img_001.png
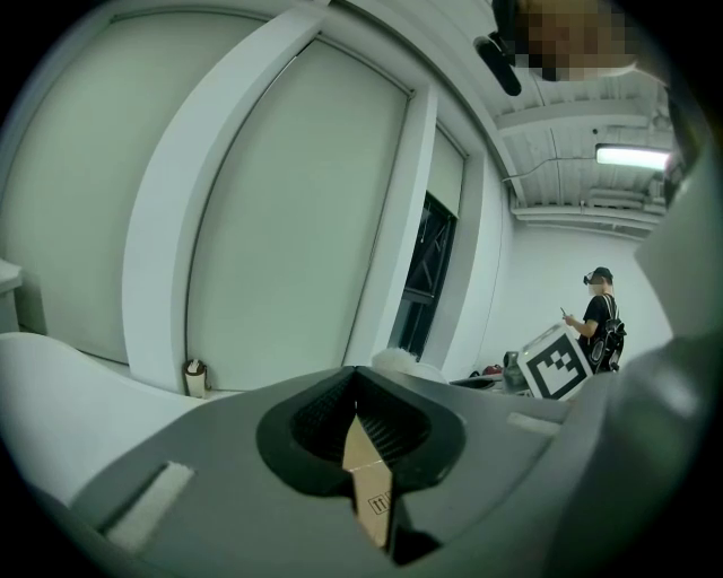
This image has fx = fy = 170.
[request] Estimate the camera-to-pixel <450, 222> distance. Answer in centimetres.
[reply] approx. 143.7 cm
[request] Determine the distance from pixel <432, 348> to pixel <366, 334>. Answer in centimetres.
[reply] approx. 89.9 cm
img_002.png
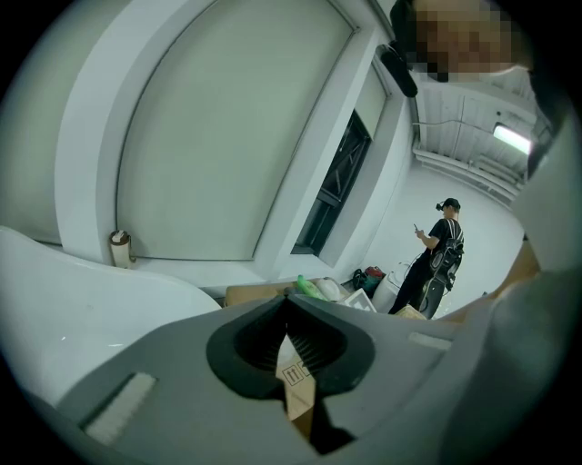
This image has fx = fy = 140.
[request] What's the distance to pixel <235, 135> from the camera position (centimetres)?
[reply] approx. 52.8 cm
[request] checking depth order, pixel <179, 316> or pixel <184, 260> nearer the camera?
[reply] pixel <179, 316>
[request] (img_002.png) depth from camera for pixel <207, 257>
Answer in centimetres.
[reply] approx. 71.1 cm
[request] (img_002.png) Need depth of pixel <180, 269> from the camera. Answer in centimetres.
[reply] approx. 58.3 cm
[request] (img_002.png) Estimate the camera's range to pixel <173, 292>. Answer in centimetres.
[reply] approx. 40.9 cm
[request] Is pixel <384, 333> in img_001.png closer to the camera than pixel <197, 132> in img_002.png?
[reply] no
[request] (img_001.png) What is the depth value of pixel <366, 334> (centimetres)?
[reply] approx. 86.1 cm
